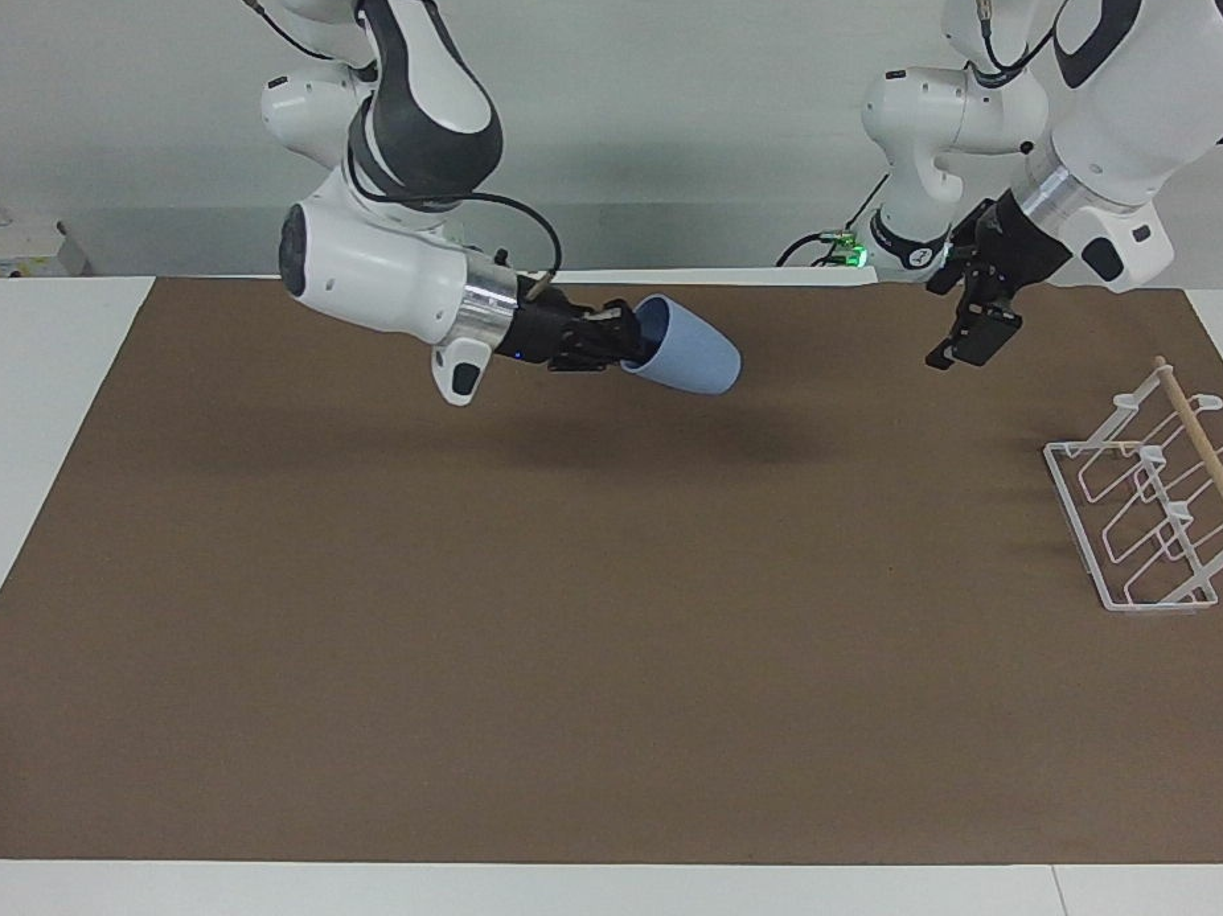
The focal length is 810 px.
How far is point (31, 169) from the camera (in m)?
1.756
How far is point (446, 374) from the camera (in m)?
0.718
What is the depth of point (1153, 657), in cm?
90.8
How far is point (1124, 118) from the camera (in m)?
0.532
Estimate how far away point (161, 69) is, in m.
1.589
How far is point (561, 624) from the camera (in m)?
0.922
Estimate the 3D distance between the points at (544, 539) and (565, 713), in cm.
21.2
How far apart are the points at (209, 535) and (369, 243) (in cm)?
54.4
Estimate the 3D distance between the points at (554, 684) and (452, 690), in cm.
11.0
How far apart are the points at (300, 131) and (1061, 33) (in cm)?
92.2
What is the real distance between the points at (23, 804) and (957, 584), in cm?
101.0
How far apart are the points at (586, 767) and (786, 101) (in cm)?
139.3
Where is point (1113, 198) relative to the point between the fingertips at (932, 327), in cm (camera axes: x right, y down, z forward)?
5.5, -6.2, -20.4
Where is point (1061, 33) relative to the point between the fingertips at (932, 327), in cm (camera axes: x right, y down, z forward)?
1.9, -17.9, -20.2
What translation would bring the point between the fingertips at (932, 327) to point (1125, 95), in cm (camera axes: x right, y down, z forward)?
3.7, -11.6, -24.9
